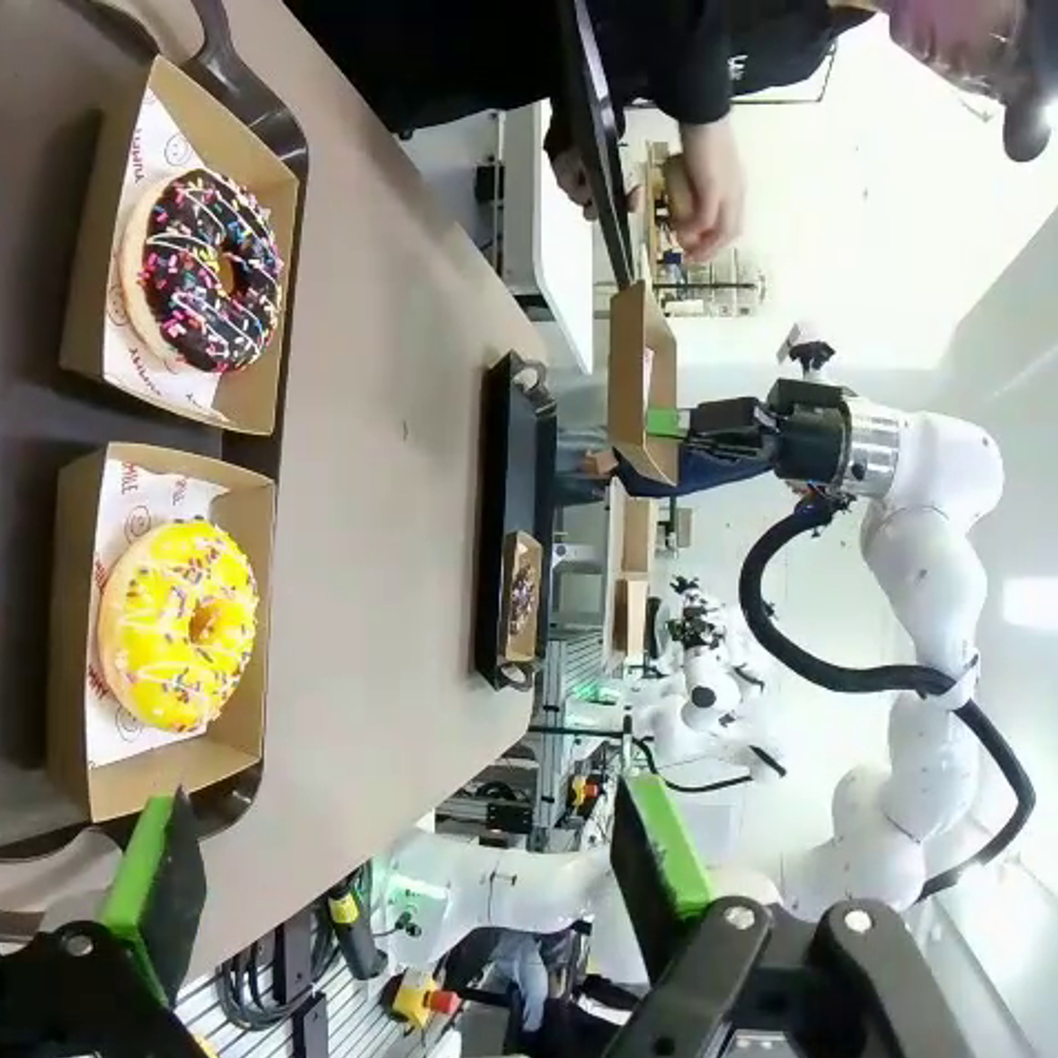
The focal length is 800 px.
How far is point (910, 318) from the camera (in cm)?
402.8
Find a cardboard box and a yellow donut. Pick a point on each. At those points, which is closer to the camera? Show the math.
Cardboard box: at (196, 764), depth ≈ 35.6 cm
Yellow donut: at (180, 593), depth ≈ 32.3 cm
Compare the depths: 32.3 < 35.6
Closer: yellow donut
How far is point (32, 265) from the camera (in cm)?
27.4
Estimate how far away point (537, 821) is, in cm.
253.3
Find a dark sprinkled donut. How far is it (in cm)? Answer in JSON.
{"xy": [209, 227], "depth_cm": 32.0}
